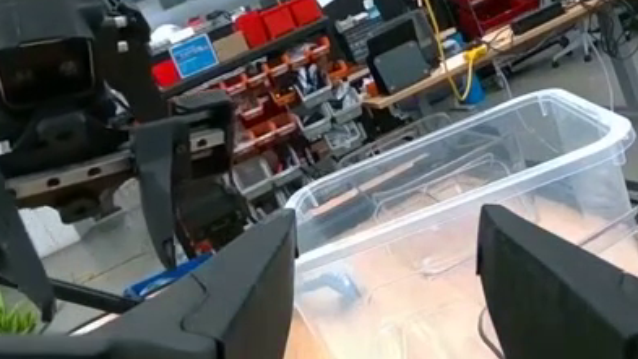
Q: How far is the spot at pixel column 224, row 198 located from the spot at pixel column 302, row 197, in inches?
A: 11.8 in
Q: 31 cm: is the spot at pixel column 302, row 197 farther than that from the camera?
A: yes
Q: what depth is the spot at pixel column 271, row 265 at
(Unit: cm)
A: 8.2 cm
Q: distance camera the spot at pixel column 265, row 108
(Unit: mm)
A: 2402 mm
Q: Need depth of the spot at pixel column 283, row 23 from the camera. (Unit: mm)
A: 2325 mm
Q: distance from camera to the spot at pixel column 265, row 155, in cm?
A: 243.9 cm
